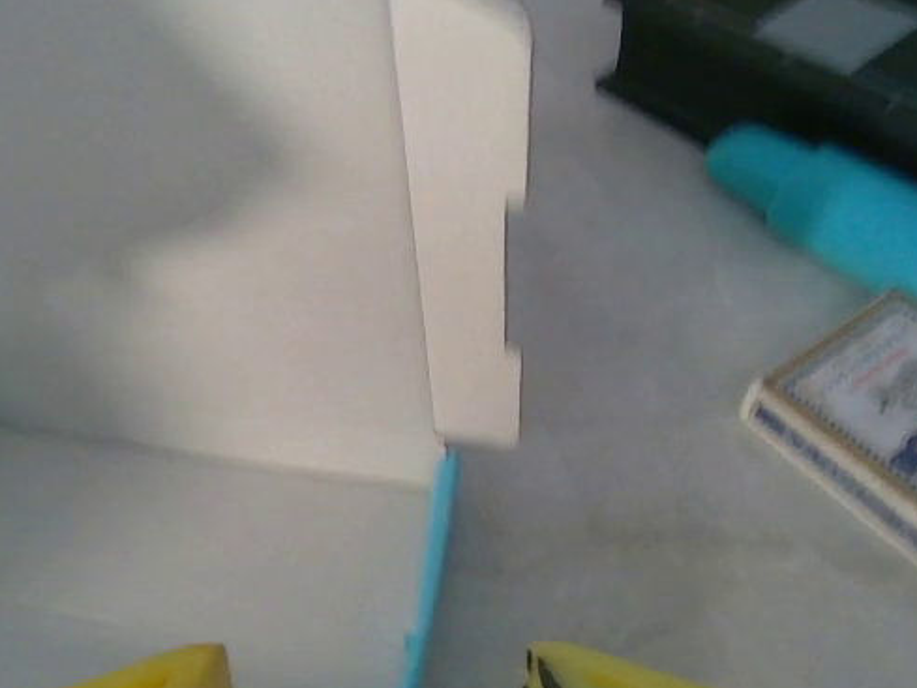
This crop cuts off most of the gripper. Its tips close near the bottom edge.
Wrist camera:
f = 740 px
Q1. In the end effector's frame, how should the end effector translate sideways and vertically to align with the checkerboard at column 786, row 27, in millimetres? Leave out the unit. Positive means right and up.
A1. [154, 78]

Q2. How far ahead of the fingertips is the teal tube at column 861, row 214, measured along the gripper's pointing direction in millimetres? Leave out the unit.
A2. 170

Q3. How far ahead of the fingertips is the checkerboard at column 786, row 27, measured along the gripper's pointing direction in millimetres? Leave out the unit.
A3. 238

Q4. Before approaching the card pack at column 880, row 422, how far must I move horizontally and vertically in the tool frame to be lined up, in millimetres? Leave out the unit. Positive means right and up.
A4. [142, -22]

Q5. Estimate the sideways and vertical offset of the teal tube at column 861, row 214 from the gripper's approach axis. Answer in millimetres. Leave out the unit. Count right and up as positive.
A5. [157, 24]

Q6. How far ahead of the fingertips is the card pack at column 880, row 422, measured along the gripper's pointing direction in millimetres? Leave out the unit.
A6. 113

